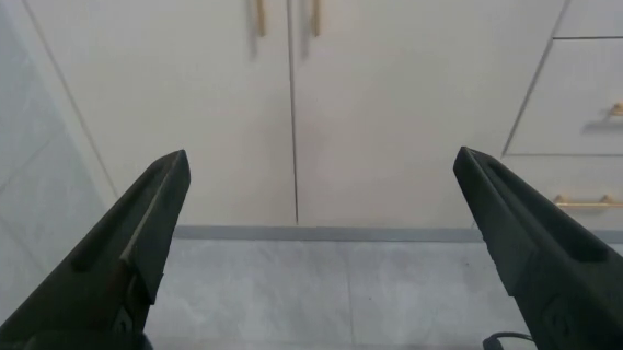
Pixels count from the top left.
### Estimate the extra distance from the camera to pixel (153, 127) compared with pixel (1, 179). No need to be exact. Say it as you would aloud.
thirteen centimetres

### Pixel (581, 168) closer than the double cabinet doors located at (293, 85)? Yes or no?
no

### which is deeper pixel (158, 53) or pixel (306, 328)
pixel (306, 328)

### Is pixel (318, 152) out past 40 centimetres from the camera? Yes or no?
yes

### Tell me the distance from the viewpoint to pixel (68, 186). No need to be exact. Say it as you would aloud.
sixty-seven centimetres

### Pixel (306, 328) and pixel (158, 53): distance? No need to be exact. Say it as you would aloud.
sixty-one centimetres

